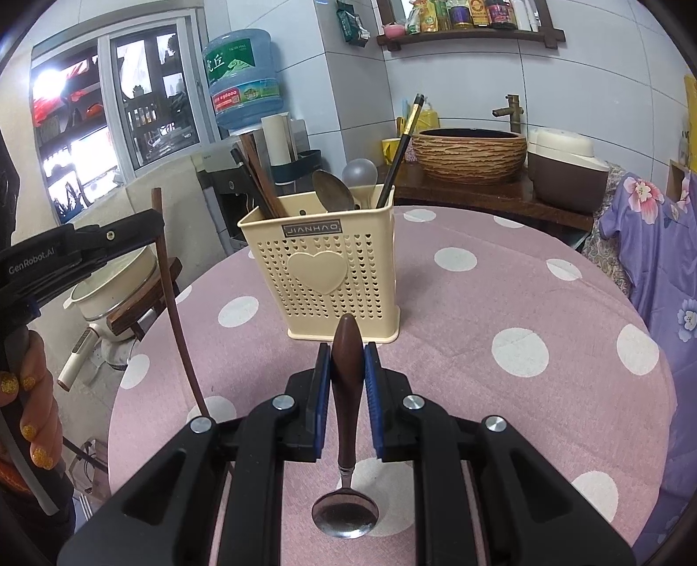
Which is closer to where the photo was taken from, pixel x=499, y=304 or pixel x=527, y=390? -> pixel x=527, y=390
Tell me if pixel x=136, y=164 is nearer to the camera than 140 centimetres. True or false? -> True
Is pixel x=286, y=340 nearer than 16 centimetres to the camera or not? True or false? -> False
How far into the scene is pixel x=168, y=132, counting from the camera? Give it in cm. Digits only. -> 82.7
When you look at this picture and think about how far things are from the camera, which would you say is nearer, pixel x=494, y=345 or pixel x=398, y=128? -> pixel x=494, y=345
